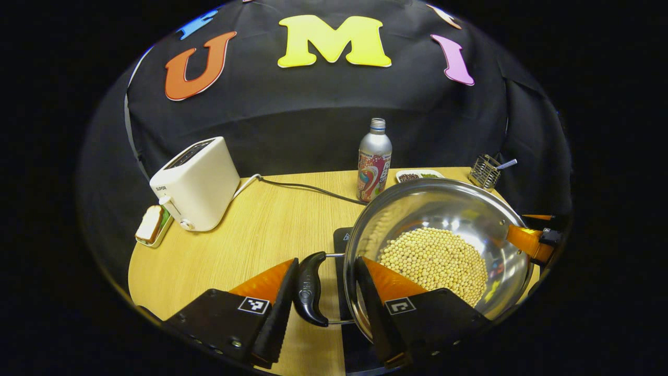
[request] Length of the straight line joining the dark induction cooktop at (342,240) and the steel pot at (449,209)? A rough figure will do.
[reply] 176 mm
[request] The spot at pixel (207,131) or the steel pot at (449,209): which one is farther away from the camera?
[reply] the spot at pixel (207,131)
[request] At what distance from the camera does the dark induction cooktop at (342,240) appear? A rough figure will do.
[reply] 243 mm
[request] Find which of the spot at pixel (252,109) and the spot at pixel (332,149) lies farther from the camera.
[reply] the spot at pixel (332,149)
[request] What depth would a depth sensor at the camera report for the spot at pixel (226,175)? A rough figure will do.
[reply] 339 mm
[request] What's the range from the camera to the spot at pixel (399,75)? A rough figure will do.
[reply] 372 mm
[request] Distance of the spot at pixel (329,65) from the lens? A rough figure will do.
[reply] 353 mm
